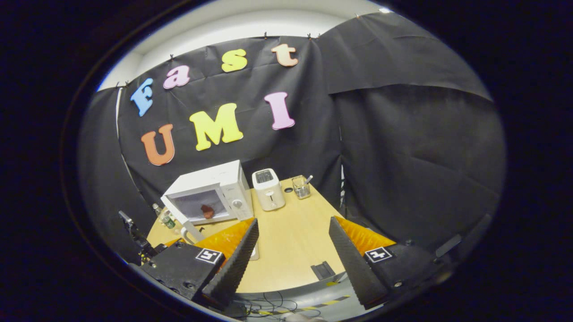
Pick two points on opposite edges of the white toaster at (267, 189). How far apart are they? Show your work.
Physical span ≈ 12.2 cm
Edge pixels: (256, 193), (280, 185)
Span in pixels = √((280 - 256)² + (193 - 185)²) = 25 px
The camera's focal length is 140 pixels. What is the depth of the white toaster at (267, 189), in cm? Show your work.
Distance from the camera = focal length × physical span / span in pixels = 140 × 12.2 / 25 = 68.3 cm
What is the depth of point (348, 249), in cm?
8.3
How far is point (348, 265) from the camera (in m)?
0.076
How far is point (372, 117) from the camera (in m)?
0.661
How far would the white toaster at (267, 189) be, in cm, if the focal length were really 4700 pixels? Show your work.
Distance from the camera = focal length × physical span / span in pixels = 4700 × 12.2 / 25 = 2293.6 cm
